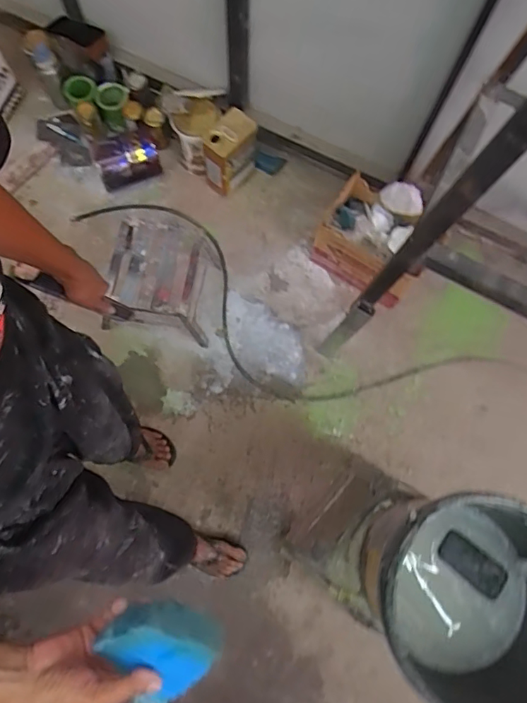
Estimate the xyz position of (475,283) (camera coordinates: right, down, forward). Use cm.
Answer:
(37.4, -12.0, 85.6)

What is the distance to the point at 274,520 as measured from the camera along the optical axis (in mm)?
1419

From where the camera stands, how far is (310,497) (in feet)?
4.629

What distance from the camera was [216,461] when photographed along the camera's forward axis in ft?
4.782

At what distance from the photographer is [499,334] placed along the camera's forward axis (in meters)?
1.481

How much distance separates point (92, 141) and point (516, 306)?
134.5cm

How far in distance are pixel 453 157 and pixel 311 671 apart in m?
1.300

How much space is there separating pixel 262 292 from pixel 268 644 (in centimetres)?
101.2

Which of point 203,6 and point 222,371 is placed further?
point 222,371

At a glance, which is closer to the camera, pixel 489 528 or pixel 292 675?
pixel 489 528

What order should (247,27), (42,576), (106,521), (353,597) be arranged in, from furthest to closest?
(247,27) → (353,597) → (106,521) → (42,576)

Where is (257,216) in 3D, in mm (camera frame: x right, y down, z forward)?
(-20, -452, 1625)

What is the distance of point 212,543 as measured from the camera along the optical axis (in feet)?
4.396

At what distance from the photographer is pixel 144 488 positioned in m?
1.432

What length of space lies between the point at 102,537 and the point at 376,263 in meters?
1.005

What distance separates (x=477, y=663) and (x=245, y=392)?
89.8 centimetres

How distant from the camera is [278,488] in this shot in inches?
56.20

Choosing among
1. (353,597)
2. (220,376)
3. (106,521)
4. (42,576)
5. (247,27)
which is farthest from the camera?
(220,376)

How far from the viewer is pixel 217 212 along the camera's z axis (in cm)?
162.8

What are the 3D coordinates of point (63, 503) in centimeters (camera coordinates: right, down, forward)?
(-26.8, 20.3, 66.4)

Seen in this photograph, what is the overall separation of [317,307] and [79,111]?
0.982m

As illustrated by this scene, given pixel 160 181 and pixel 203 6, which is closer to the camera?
pixel 203 6

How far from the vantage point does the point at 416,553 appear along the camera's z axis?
85.7 cm
